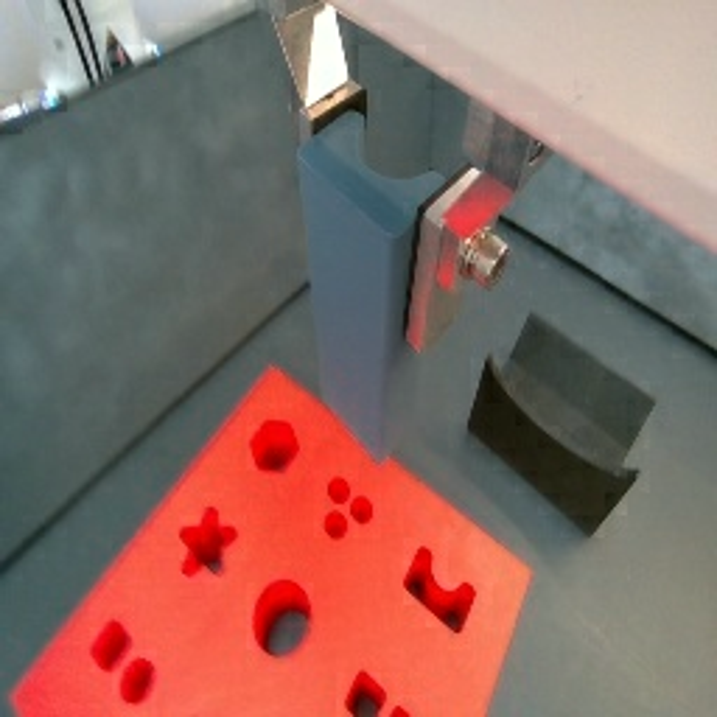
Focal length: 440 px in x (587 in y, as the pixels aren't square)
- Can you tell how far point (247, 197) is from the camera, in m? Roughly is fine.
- Approximately 0.45 meters
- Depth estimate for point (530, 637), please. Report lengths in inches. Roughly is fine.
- Approximately 12 inches
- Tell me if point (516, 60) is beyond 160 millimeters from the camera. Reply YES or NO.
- NO
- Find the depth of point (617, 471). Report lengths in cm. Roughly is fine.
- Approximately 31 centimeters
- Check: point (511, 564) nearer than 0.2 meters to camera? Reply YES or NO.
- NO
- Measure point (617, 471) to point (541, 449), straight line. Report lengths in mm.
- Approximately 54 millimeters
